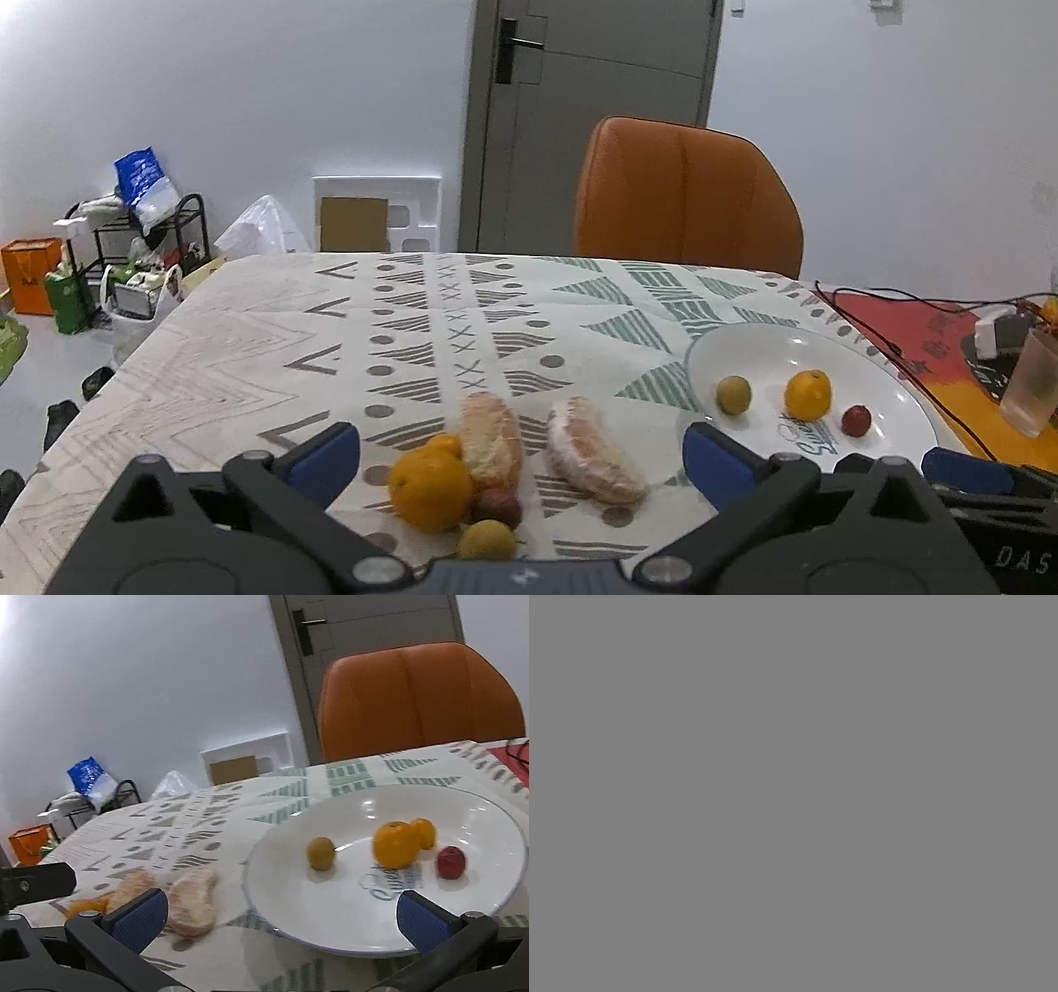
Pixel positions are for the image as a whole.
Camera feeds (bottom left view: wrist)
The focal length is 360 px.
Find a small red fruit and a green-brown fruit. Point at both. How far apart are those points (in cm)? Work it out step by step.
Small red fruit: pixel (450, 862), depth: about 23.3 cm
Green-brown fruit: pixel (320, 853), depth: about 28.8 cm
Gap in the image plane: about 8.8 cm
Depth gap = 28.8 - 23.3 = 5.5 cm
Distance = sqrt(gap in the image plane^2 + depth gap^2) = sqrt(8.8^2 + 5.5^2) = 10.4 cm
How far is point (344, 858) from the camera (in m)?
0.30
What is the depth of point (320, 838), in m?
0.30
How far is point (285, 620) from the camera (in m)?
1.51
